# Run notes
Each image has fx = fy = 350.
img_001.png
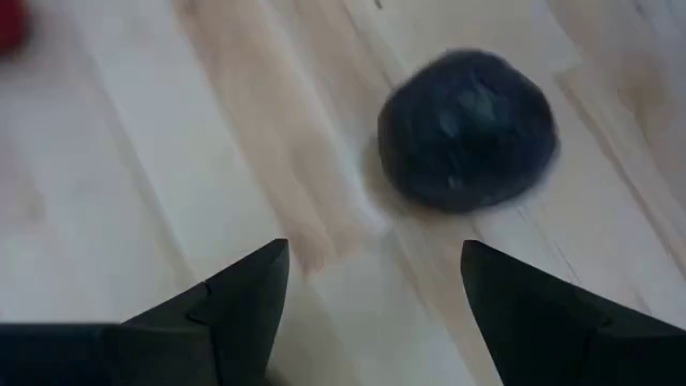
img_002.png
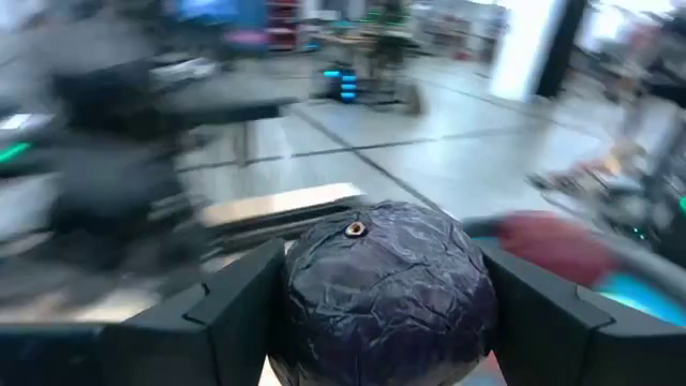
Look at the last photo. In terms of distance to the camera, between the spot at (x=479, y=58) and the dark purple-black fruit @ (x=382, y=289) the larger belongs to the spot at (x=479, y=58).
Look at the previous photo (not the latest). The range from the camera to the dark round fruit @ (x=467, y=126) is one hundred nine millimetres.
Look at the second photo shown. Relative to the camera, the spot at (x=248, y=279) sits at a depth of seventy-seven millimetres.
